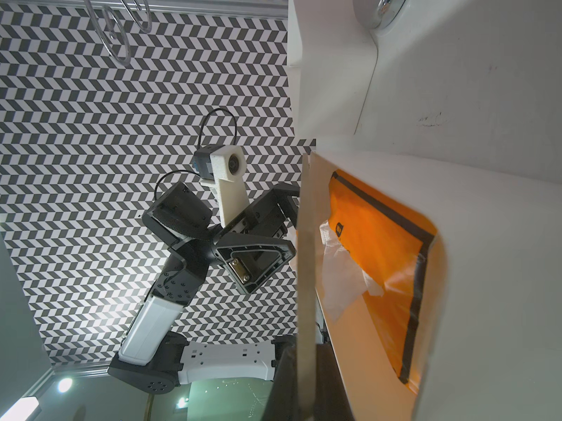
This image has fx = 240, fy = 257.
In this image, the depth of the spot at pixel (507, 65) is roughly 129 mm.
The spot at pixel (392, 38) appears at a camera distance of 243 mm.
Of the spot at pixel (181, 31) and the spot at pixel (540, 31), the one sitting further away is the spot at pixel (181, 31).
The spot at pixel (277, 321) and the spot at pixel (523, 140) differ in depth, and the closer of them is the spot at pixel (523, 140).
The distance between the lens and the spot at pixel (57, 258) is 705 mm.
